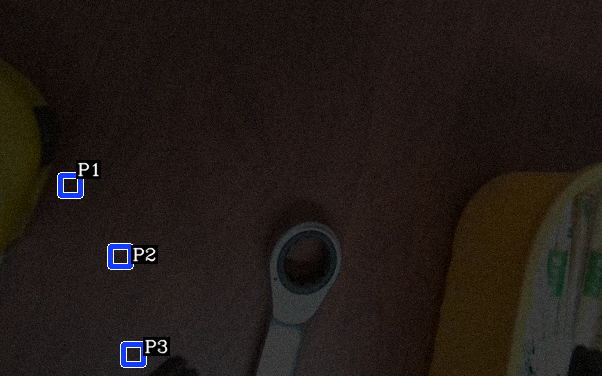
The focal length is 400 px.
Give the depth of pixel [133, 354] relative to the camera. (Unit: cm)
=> 16.9 cm.
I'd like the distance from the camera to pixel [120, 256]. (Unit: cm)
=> 16.1 cm.
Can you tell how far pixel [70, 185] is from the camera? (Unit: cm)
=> 15.4 cm.
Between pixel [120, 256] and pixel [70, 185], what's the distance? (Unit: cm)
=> 2.8 cm.
